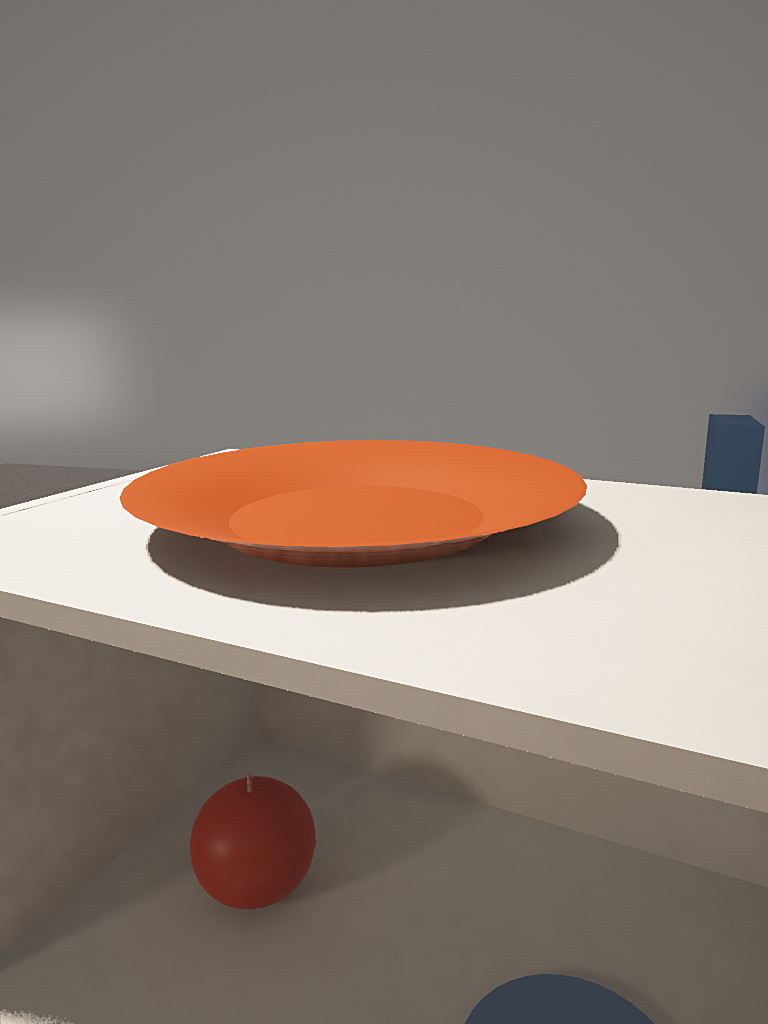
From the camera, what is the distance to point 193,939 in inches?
14.65

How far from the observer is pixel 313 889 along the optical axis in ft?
1.323

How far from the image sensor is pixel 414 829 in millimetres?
449

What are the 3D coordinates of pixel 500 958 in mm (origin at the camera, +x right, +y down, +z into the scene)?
(56, 216, 359)

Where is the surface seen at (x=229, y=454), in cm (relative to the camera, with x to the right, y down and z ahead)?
(-7.8, -2.9, 37.4)

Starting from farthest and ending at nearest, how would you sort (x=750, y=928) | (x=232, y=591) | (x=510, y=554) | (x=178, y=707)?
(x=178, y=707) > (x=750, y=928) > (x=510, y=554) > (x=232, y=591)

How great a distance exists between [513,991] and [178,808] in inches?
9.21

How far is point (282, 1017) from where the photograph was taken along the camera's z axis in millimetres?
330

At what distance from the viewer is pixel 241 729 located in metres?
0.527

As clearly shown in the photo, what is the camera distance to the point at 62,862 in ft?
1.291

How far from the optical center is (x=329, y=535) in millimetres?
289

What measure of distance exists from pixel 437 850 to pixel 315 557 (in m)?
0.259

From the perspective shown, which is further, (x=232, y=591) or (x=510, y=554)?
(x=510, y=554)

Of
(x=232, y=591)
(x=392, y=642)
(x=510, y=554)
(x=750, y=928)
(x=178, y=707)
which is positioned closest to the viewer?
(x=392, y=642)

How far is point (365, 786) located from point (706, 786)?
36.8 cm

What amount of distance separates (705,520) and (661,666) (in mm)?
149

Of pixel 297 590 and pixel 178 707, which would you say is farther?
pixel 178 707

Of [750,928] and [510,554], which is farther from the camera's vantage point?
[750,928]

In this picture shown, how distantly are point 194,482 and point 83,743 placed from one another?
168 millimetres

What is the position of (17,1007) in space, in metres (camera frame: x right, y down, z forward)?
(-0.167, 0.225, 0.337)

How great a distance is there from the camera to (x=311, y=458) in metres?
0.388

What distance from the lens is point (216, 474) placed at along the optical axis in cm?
35.3

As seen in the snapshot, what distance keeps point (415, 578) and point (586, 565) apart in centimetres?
6.2
